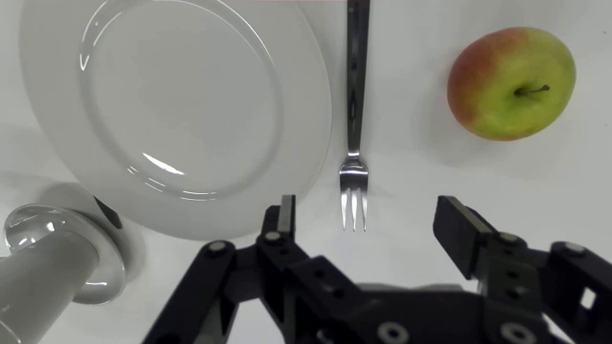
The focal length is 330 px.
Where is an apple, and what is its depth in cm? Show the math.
Pixel: (511, 86)
Edge pixels: (495, 31), (528, 137)
Apparent span = sqrt((528 - 495)**2 + (137 - 31)**2) = 111 px
Physical span ~ 6.6 cm
Depth = focal length * physical span / apparent span = 330 * 6.6 / 111 = 19.6 cm
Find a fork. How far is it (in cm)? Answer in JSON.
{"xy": [354, 174], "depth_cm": 29.0}
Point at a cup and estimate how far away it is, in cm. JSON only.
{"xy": [48, 272], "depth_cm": 32.2}
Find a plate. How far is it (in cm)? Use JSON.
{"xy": [186, 96], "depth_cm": 27.9}
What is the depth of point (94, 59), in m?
0.276
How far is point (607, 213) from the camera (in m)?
0.279
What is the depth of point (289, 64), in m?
0.247
